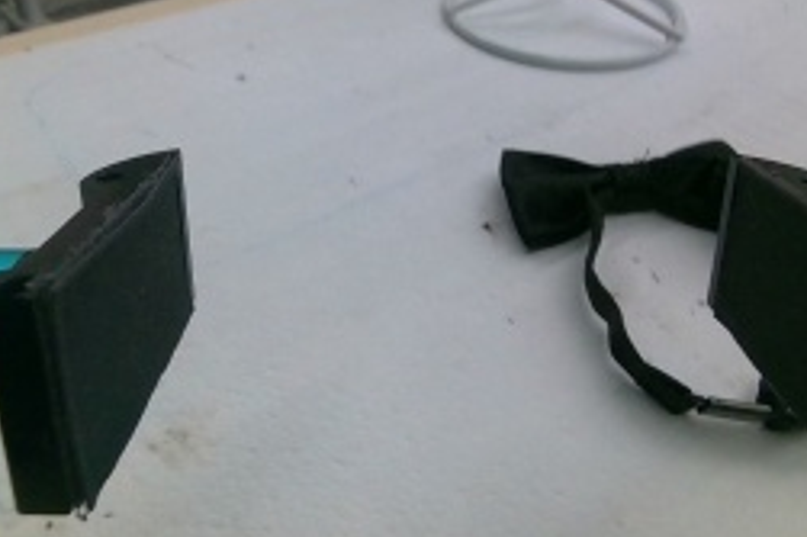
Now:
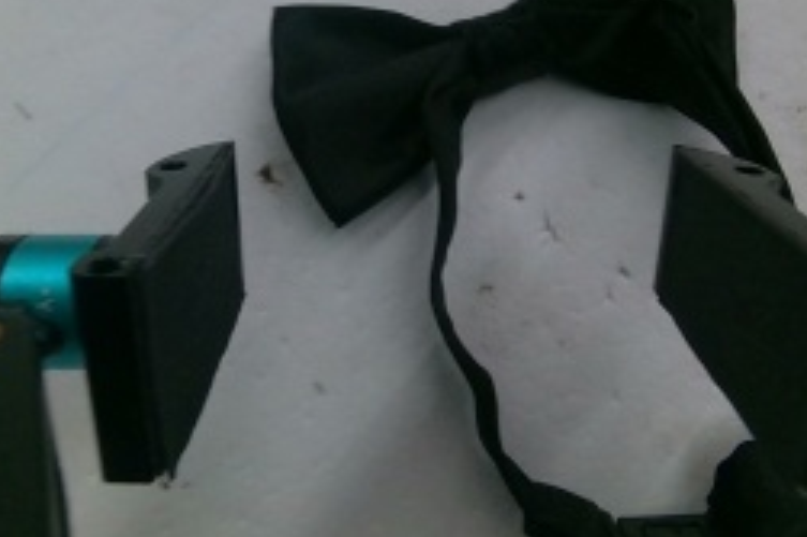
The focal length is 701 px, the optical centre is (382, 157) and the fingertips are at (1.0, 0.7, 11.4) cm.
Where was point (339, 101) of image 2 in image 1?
[537, 187]
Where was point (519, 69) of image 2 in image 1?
[639, 194]
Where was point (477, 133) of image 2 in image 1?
[612, 228]
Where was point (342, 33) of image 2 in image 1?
[542, 162]
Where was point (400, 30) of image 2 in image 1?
[574, 165]
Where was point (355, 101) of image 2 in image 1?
[548, 186]
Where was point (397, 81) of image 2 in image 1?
[570, 184]
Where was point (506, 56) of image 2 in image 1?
[633, 185]
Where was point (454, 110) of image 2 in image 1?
[602, 204]
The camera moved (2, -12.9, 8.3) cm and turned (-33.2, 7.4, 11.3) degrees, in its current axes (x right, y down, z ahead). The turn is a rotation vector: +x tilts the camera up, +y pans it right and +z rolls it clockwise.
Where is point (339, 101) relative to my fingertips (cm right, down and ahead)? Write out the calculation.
In image 1: (537, 187)
Lens distortion: small
Corrected for the turn = (537, 187) rotated by (33.2, -7.4, -11.3) degrees = (419, -282)
Parallax in y = -282 - 101 = -383 px
Pixels from centre = -282 - 157 = -439 px
Depth = (focal length * move down - pixels from centre * move ahead) / parallax = (701 * (-12.9) - (-439) * 8.3) / (-383) = (-9042.9 - (-3643.7)) / (-383) = -5399.2 / (-383) = 14.1 cm
Right of the camera = (x - centre x) * depth / focal length = (339 - 382) * 14.1 / 701 = -0.9 cm
Down from the camera = (y - centre y) * depth / focal length = (101 - 157) * 14.1 / 701 = -1.1 cm
Offset = (right, down, depth) - fingertips = (-0.9, -1.1, 14.1) - (1.0, 0.7, 11.4) = (-1.9, -1.8, 2.7) cm
Would the fingertips close on that exact spot? no
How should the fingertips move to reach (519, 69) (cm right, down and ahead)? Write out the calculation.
In image 1: (639, 194)
Lens distortion: small
Corrected for the turn = (639, 194) rotated by (33.2, -7.4, -11.3) degrees = (532, -294)
Parallax in y = -294 - 69 = -363 px
Pixels from centre = -294 - 157 = -451 px
Depth = (focal length * move down - pixels from centre * move ahead) / parallax = (701 * (-12.9) - (-451) * 8.3) / (-363) = (-9042.9 - (-3743.3)) / (-363) = -5299.6 / (-363) = 14.6 cm
Right of the camera = (x - centre x) * depth / focal length = (519 - 382) * 14.6 / 701 = 2.9 cm
Down from the camera = (y - centre y) * depth / focal length = (69 - 157) * 14.6 / 701 = -1.8 cm
Offset = (right, down, depth) - fingertips = (2.9, -1.8, 14.6) - (1.0, 0.7, 11.4) = (1.9, -2.5, 3.2) cm
Would the fingertips close on that exact spot? no
